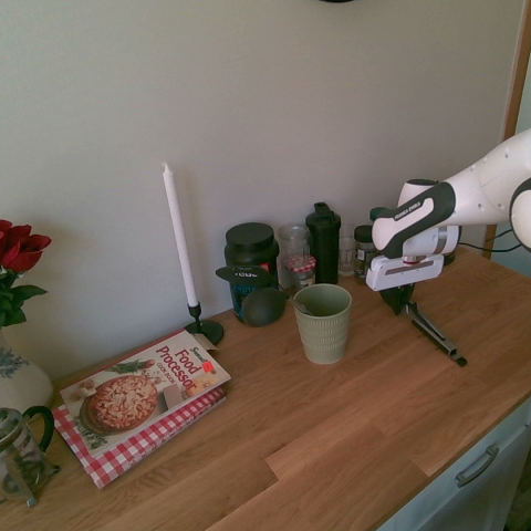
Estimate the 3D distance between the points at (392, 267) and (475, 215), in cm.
34.0
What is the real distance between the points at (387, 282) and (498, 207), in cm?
41.5
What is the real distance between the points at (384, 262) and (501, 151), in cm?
42.2
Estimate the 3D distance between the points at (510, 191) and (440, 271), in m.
0.489
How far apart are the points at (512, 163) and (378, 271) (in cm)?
45.3
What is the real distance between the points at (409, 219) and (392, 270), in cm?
25.2
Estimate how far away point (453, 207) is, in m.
0.683
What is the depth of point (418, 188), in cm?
90.3
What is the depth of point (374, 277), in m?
0.989
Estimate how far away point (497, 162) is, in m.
0.602
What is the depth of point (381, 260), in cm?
98.4
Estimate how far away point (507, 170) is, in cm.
58.5
